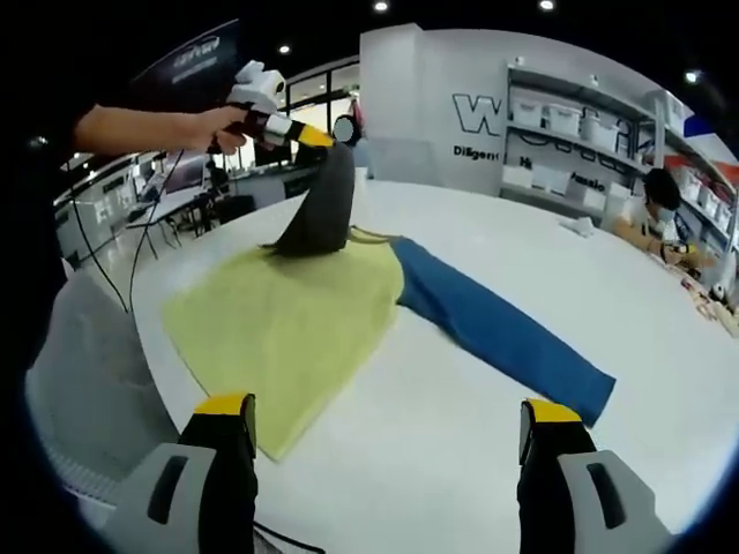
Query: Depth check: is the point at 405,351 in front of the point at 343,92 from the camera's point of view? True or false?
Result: True.
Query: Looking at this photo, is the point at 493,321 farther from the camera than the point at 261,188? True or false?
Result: False.
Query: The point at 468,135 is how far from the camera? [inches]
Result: The depth is 84.2 in.
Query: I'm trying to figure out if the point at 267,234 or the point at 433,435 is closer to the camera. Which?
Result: I'd say the point at 433,435.
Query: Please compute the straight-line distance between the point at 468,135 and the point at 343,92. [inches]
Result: 87.7 in or so.
